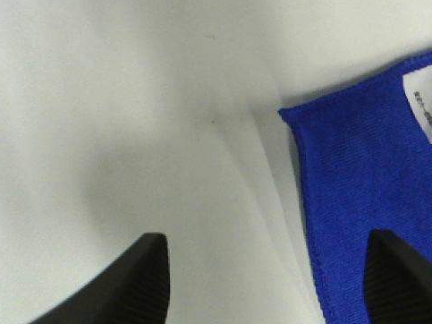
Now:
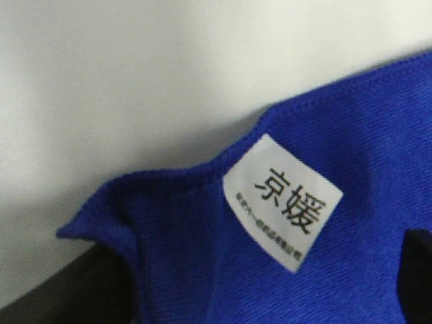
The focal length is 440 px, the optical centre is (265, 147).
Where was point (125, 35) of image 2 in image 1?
out of view
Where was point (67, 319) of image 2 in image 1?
on the gripper
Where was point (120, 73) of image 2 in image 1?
[336, 13]
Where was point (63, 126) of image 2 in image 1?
[301, 48]
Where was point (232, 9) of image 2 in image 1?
out of view
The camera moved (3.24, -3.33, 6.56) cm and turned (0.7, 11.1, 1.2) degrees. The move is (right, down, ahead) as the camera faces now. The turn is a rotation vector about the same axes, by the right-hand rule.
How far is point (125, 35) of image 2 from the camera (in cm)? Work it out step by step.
In image 1: out of view, so can't triangulate
Depth by eye ≈ 12.1 cm
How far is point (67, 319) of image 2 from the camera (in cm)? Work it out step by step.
In image 1: it moves with the camera, so can't triangulate
Depth by eye ≈ 8.2 cm
